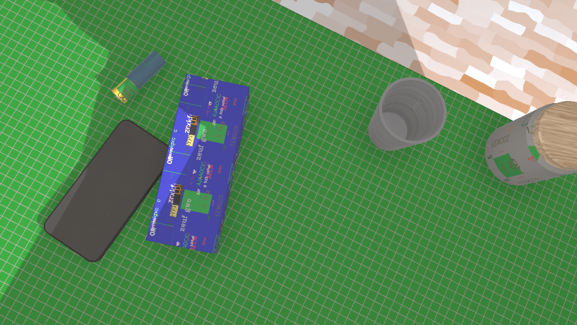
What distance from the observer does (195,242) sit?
527 mm

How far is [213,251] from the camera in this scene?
528 mm

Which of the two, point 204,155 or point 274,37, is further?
point 274,37

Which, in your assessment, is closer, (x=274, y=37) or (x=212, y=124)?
(x=212, y=124)

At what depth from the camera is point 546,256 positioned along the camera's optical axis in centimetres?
62.5

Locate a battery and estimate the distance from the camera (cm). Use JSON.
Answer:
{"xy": [138, 77], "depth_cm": 60.0}

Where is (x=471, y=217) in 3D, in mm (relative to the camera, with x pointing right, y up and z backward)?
(221, -67, -625)

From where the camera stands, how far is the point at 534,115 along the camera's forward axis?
1.783 ft

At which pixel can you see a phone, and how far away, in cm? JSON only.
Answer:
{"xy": [108, 191], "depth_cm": 58.7}

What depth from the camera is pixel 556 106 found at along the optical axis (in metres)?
0.53

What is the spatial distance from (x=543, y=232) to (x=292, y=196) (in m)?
0.31

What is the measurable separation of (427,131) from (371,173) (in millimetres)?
90

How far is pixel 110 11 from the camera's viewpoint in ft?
2.07

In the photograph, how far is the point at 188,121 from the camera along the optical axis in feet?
1.80

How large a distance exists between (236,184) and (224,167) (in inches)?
2.73

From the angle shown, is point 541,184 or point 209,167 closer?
point 209,167

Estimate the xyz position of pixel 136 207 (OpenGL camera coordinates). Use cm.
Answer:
(-17.4, -5.1, -58.8)

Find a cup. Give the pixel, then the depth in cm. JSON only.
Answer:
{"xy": [407, 114], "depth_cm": 61.9}

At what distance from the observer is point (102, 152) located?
0.59m

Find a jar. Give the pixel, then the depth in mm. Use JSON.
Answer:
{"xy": [544, 144], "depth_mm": 520}

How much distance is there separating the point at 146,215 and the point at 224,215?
9.1cm
